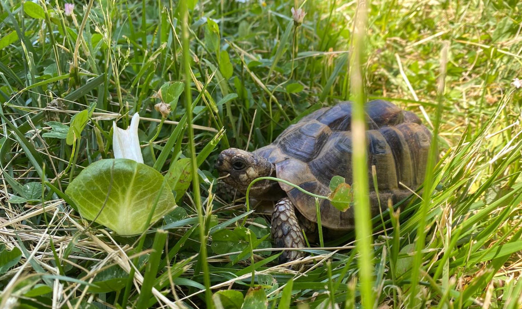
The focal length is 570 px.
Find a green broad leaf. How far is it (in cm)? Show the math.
Pixel: (120, 195)
Endpoints: (67, 187), (175, 202)
Span in pixels = √((175 - 67)² + (202 - 187)²) = 109 px
Real span ≈ 7.0 cm
Distance from the camera = focal length · real span / span in pixels = 570 · 7.0 / 109 = 36.6 cm
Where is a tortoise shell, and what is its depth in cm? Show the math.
Pixel: (333, 157)
Endpoints: (275, 168), (429, 143)
Span in pixels = √((429 - 275)² + (168 - 143)²) = 156 px
Real span ≈ 13.5 cm
Distance from the camera = focal length · real span / span in pixels = 570 · 13.5 / 156 = 49.3 cm
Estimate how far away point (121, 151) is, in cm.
39.7
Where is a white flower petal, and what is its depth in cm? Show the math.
Pixel: (127, 141)
Endpoints: (127, 158), (134, 113)
Span in pixels = √((134 - 127)² + (158 - 113)²) = 46 px
Real span ≈ 3.1 cm
Distance from the camera = focal length · real span / span in pixels = 570 · 3.1 / 46 = 38.4 cm
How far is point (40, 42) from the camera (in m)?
0.522
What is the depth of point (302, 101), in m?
0.593
